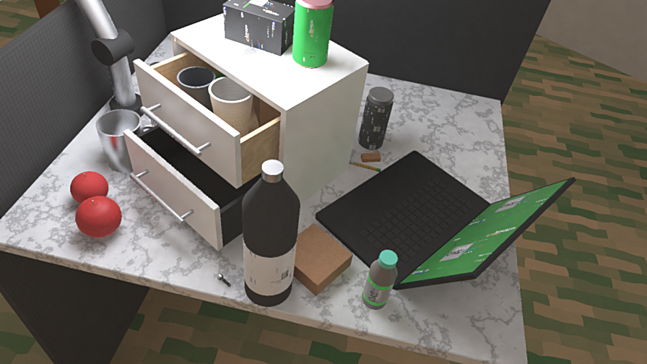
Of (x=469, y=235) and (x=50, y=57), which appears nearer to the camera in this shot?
(x=469, y=235)

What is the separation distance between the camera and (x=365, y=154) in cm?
113.7

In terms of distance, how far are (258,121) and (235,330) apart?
1034 mm

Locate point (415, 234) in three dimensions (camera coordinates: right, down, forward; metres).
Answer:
(0.193, 0.110, 0.981)

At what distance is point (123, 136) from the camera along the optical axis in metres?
0.964

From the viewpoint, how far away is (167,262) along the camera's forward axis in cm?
88.7

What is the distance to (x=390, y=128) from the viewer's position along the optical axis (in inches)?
48.68

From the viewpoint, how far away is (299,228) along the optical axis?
976 millimetres

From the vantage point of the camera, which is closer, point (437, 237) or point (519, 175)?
point (437, 237)

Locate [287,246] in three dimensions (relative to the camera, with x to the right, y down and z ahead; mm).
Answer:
(-57, 101, 730)

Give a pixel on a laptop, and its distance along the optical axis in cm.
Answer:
(431, 222), 100.9 cm

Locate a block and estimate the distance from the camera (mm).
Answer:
[370, 157], 1132 mm

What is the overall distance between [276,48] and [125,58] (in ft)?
1.322

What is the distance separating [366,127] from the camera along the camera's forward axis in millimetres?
1122

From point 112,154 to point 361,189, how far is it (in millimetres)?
542

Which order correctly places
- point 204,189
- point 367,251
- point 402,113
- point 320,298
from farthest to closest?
point 402,113 → point 204,189 → point 367,251 → point 320,298

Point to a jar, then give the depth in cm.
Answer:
(375, 118), 109.1 cm

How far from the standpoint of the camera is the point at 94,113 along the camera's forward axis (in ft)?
3.885

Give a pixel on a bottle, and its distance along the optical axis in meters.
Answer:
[380, 280], 0.797 meters

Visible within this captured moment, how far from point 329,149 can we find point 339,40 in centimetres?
50.5

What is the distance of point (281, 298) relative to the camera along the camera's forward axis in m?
0.840
